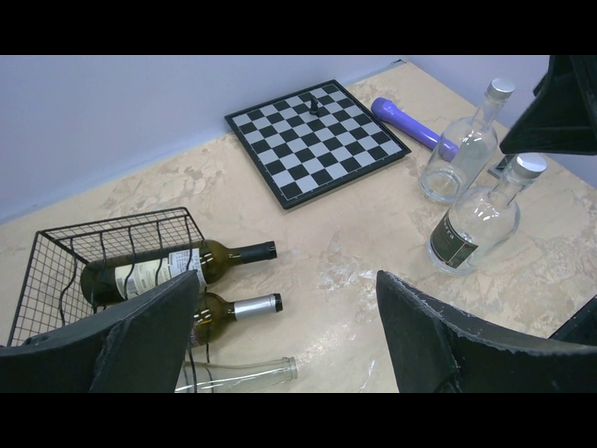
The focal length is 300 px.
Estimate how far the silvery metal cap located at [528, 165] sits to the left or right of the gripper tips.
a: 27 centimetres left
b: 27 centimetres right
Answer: b
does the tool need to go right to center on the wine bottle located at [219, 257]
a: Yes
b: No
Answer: b
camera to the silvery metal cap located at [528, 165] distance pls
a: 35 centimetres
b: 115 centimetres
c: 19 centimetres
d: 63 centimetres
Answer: a
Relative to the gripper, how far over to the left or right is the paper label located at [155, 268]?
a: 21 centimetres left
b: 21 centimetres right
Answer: a
